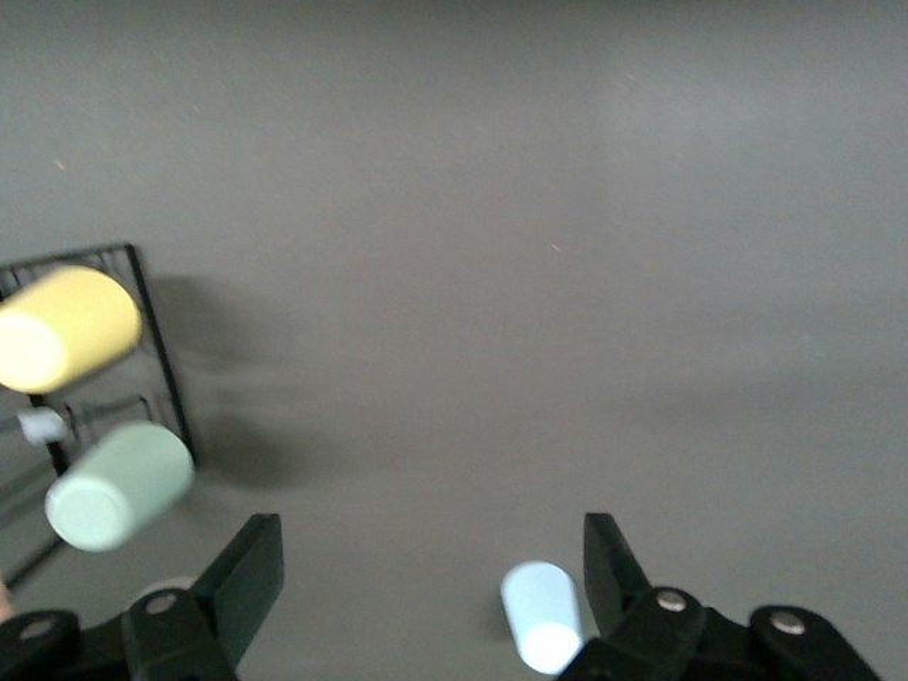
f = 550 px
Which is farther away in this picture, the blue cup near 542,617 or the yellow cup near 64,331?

The blue cup is farther.

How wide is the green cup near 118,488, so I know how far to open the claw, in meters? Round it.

About 0.07 m, judging by the image.

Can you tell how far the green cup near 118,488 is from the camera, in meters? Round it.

Close to 0.40 m.

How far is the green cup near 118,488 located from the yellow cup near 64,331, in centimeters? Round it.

12 cm or so.

